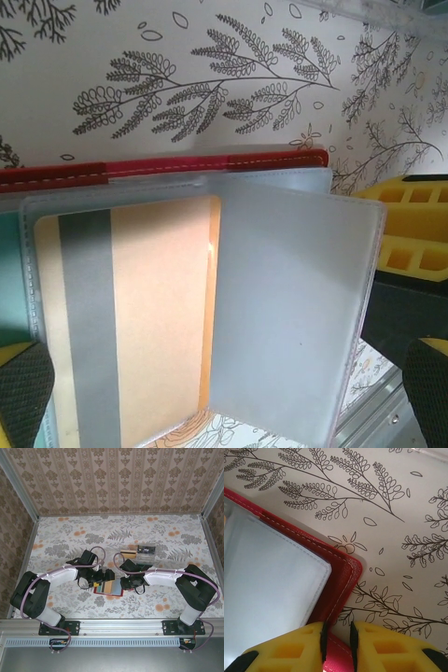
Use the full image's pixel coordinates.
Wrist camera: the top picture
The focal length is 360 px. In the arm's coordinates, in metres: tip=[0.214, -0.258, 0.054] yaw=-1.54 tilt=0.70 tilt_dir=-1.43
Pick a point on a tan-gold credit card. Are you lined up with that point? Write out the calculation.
Tan-gold credit card: pixel (156, 308)
Spot straight below the gripper: (169, 310)
Offset right in the picture ≈ -0.004 m
Offset up in the picture ≈ 0.003 m
Picture right, in the arm's axes = (cos(yaw), sin(yaw)) = (cos(-1.54), sin(-1.54)) = (0.031, -1.000)
Picture up, in the arm's axes = (-sin(yaw), cos(yaw)) = (1.000, 0.031)
Move = offset right × picture right + offset up × picture up = -0.004 × (0.031, -1.000) + 0.003 × (1.000, 0.031) = (0.003, 0.004) m
New position = tip + move = (0.214, -0.258) + (0.003, 0.004) = (0.217, -0.254) m
Length of the move = √(0.003² + 0.004²) = 0.005 m
Lined up (within 0.02 m)? 0.005 < 0.02, so yes
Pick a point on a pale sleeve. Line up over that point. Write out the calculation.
Pale sleeve: pixel (291, 308)
Spot straight below the gripper: (169, 310)
Offset right in the picture ≈ 0.031 m
Offset up in the picture ≈ -0.001 m
Picture right, in the arm's axes = (cos(yaw), sin(yaw)) = (cos(-1.54), sin(-1.54)) = (0.031, -1.000)
Picture up, in the arm's axes = (-sin(yaw), cos(yaw)) = (1.000, 0.031)
Move = offset right × picture right + offset up × picture up = 0.031 × (0.031, -1.000) + (-0.001) × (1.000, 0.031) = (0.000, -0.031) m
New position = tip + move = (0.214, -0.258) + (0.000, -0.031) = (0.214, -0.289) m
Length of the move = √(0.000² + (-0.031)²) = 0.031 m
Lined up already (within 0.02 m)? 0.031 ≥ 0.02, so no
